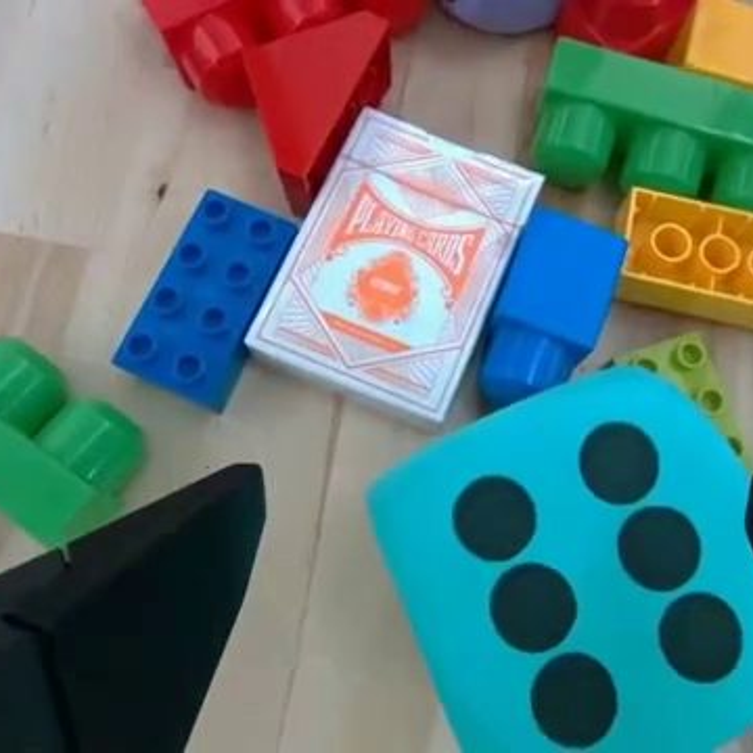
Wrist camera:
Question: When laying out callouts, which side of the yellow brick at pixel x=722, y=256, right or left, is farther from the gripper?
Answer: Right

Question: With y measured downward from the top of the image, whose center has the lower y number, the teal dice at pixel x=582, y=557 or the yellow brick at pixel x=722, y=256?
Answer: The yellow brick

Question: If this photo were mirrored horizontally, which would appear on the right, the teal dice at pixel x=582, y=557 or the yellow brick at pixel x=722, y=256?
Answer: The teal dice

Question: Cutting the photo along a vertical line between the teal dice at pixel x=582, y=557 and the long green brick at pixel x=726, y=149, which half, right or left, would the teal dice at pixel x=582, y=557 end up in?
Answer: Left

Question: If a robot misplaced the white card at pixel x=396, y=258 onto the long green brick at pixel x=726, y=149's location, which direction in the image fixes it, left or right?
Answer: Left

